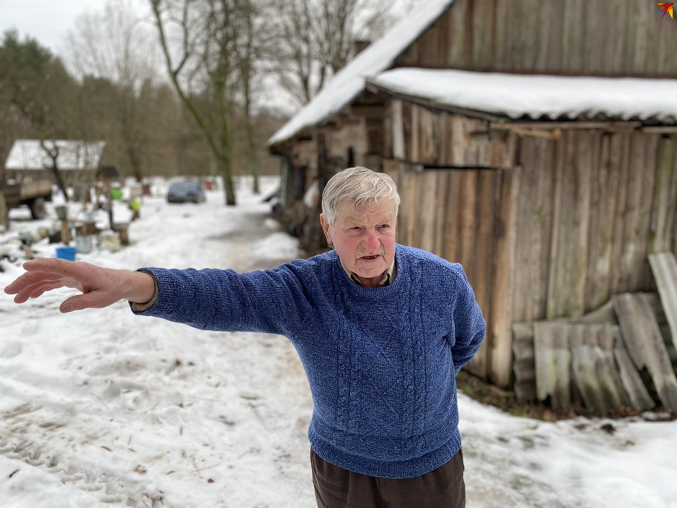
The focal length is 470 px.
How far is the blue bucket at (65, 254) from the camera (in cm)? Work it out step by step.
Edge pixels: (55, 251), (76, 251)
True size ≈ 30.7 cm
Apparent size = 76 − 55 = 21 px
Depth = focal length × true size ÷ apparent size = 470 × 30.7 ÷ 21 = 687.1 cm
